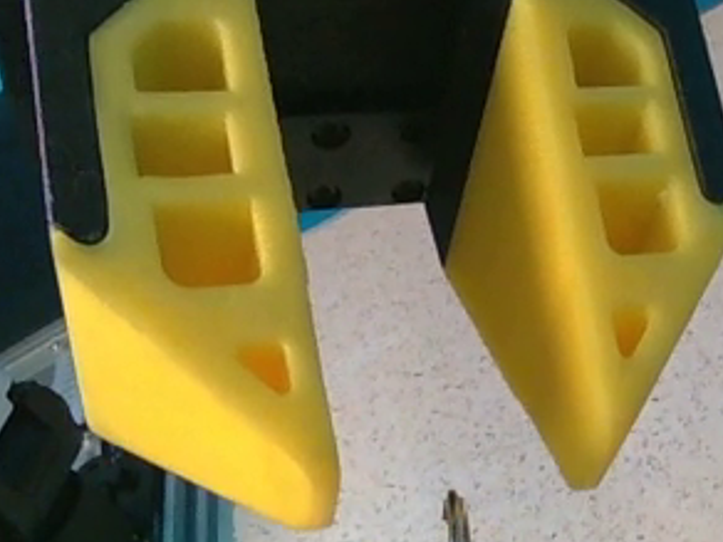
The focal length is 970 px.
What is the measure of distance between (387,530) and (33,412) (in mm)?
204

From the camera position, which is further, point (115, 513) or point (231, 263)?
point (115, 513)

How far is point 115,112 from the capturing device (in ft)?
0.359

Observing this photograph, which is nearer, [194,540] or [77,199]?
[77,199]

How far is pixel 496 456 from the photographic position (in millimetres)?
515

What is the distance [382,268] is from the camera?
0.688 meters

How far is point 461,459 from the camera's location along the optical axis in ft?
1.726

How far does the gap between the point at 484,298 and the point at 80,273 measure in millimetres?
66

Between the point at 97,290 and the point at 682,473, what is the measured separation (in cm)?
40.1

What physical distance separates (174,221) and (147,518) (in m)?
0.541

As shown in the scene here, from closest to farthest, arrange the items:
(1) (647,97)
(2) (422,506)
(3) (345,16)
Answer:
1. (1) (647,97)
2. (3) (345,16)
3. (2) (422,506)

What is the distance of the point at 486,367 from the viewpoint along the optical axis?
565 mm

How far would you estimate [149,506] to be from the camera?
0.621m

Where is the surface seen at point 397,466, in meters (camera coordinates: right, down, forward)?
(0.021, 0.110, 0.549)

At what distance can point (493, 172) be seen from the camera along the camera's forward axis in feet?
0.456

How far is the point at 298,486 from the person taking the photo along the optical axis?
101 millimetres

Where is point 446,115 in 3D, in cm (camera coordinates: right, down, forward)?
(1.5, -2.6, 16.2)

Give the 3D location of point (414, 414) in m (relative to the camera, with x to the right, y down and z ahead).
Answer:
(0.032, 0.084, 0.570)

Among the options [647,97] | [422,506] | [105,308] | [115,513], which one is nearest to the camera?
[105,308]

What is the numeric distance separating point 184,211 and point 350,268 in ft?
1.977

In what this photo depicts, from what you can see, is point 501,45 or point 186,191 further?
point 501,45

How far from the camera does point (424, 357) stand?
1.971 feet

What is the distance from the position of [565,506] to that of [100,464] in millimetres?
335
